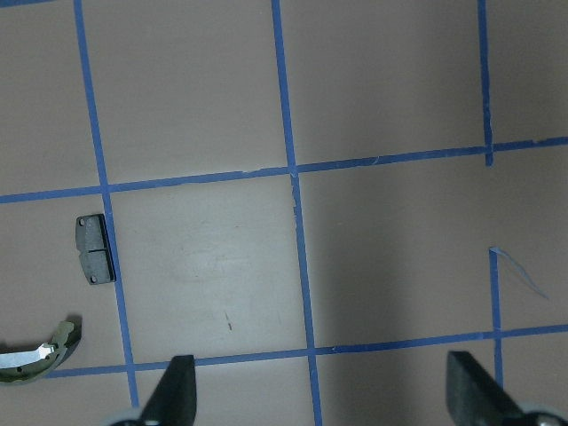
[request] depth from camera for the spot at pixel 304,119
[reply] About 508 millimetres.
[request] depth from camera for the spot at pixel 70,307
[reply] About 539 millimetres.
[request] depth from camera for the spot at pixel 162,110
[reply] About 510 millimetres.
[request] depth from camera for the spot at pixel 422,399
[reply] About 545 millimetres.
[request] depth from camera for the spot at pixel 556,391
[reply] About 540 millimetres.
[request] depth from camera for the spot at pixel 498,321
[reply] About 531 millimetres.
